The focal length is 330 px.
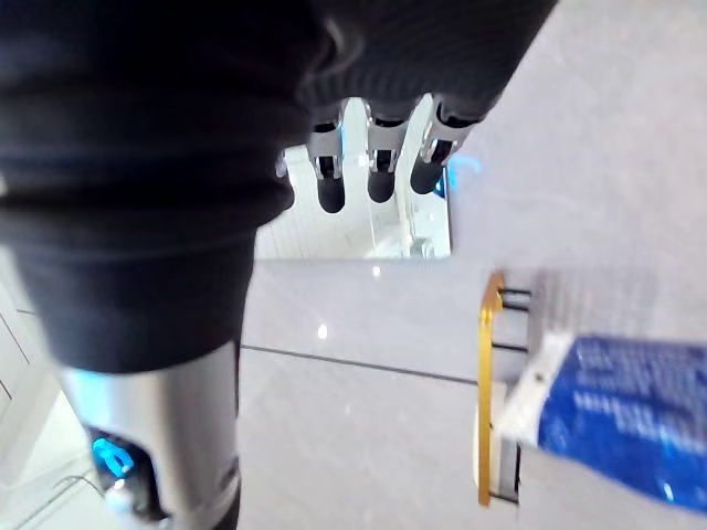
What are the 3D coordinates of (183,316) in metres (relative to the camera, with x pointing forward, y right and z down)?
(0.063, -0.030, 0.007)

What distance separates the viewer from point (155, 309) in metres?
0.060

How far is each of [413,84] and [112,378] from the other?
8.6 cm

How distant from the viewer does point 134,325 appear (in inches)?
2.37

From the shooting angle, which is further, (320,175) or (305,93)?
(320,175)

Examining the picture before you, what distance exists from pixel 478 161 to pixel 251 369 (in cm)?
60.4

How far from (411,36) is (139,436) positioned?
9.5 cm

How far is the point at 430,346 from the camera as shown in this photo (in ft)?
1.762

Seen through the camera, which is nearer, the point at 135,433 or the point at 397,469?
the point at 135,433

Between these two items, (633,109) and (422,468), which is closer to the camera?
(633,109)

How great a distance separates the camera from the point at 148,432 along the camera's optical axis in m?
0.068

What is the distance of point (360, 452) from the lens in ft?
2.190

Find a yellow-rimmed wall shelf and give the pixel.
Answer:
(487, 385)

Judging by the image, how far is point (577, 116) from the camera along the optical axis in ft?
1.189

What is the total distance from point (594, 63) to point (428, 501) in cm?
70.2

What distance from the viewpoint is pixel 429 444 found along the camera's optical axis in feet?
1.927

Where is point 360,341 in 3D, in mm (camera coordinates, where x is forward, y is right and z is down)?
(607, 29, 115)

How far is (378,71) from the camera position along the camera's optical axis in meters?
0.068
